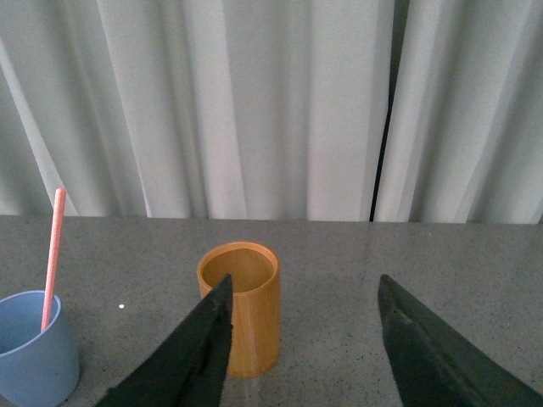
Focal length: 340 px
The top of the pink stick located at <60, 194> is 204 millimetres above the table.
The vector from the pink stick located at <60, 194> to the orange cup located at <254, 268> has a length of 204 millimetres.
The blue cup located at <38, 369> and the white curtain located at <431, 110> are 615 millimetres apart.
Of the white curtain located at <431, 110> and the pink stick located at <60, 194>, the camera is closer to the pink stick.
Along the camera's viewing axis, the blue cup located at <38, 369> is 302 millimetres out.
